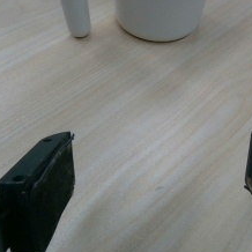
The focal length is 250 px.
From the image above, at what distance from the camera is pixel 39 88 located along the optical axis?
168 mm

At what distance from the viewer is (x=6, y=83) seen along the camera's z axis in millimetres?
171

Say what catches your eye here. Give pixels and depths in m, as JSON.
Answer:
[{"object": "toothbrush handle", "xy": [75, 13], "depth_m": 0.178}, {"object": "cup", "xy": [160, 13], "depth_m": 0.174}]

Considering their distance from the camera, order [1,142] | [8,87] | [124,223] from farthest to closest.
[8,87]
[1,142]
[124,223]

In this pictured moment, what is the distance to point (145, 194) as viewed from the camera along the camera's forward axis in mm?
126

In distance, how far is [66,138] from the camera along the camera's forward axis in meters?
0.093

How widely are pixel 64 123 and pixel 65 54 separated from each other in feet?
0.201

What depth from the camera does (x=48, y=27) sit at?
206 mm

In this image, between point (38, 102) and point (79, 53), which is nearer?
point (38, 102)

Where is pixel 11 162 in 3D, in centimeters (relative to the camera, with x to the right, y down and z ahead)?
(-6.1, 2.0, 13.8)

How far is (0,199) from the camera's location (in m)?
0.066

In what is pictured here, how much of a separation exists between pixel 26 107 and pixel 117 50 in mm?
78

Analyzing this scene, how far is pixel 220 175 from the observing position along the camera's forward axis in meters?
0.132

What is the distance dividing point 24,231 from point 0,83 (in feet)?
0.429

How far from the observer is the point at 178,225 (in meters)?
0.117

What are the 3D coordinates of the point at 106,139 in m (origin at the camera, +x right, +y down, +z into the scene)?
(-0.011, 0.008, 0.145)

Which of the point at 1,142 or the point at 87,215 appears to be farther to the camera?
the point at 1,142

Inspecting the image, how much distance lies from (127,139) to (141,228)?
0.163 ft
